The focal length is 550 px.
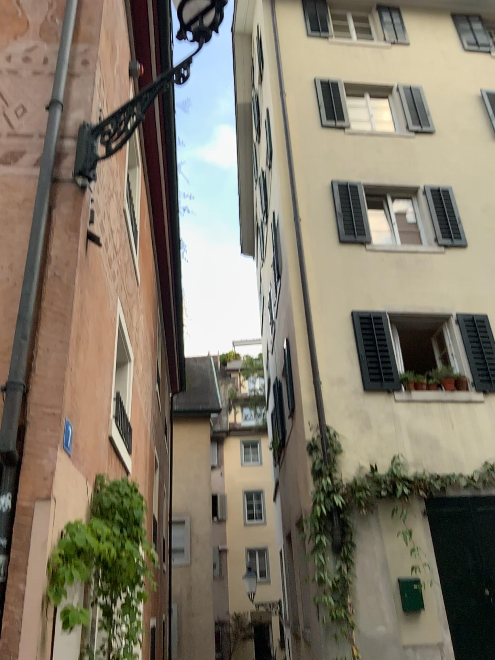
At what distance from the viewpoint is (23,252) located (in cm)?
309

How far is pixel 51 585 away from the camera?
274 centimetres

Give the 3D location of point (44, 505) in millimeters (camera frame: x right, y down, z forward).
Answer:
(-919, 795, 2486)

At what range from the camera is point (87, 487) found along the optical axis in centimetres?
354

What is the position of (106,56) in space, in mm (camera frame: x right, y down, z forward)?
(-1010, -1920, 3916)

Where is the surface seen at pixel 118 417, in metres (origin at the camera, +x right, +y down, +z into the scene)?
(-0.95, 0.66, 4.07)

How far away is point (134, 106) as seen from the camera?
10.7 ft

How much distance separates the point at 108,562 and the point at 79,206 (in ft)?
6.96

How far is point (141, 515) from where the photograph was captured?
3986 mm

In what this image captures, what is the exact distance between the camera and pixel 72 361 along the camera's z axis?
9.82 feet

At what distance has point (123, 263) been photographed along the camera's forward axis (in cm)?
432

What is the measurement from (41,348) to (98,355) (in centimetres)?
118

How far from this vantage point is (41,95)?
3654 mm

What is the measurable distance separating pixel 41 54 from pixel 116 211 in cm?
115

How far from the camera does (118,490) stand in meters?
3.81
